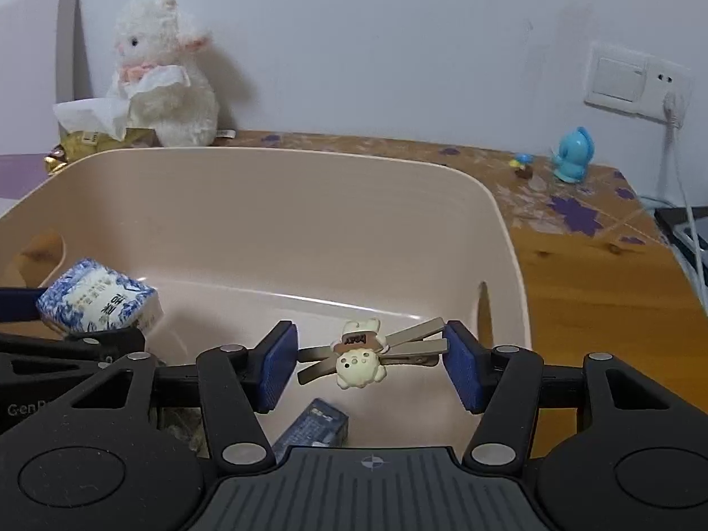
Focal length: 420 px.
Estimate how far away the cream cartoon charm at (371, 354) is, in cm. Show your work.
Actual size ≈ 2.0 cm
Endpoints: (367, 320), (375, 382)
Size in the image = √((375 - 367)² + (382 - 320)²) = 63 px
Depth = focal length · actual size / size in the image = 420 · 2.0 / 63 = 13.3 cm
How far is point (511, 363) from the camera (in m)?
0.090
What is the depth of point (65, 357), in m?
0.108
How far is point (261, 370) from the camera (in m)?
0.098
